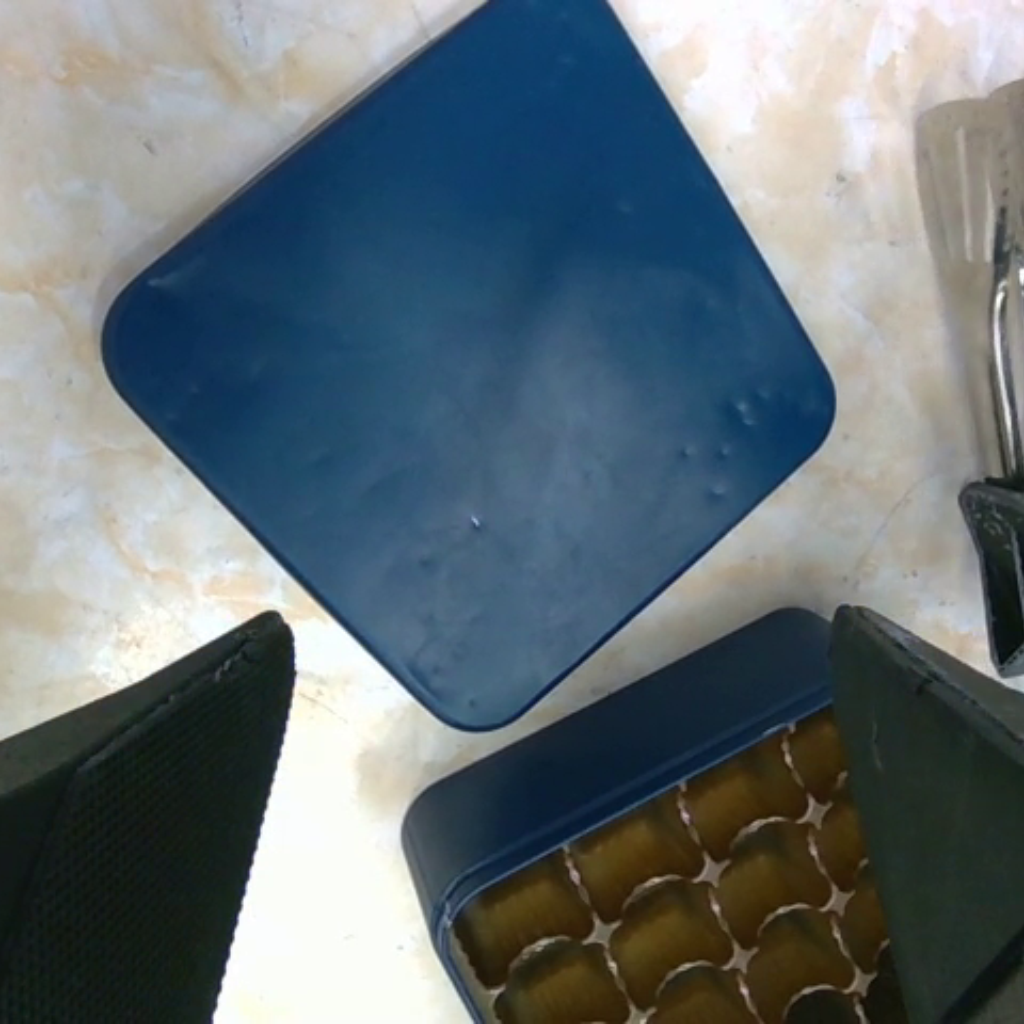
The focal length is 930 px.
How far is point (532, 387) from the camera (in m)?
0.298
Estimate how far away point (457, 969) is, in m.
0.283
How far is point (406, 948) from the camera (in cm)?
34.2
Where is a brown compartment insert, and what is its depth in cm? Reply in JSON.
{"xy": [530, 907], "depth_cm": 29.4}
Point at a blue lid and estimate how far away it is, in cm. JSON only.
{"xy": [461, 353], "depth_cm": 28.8}
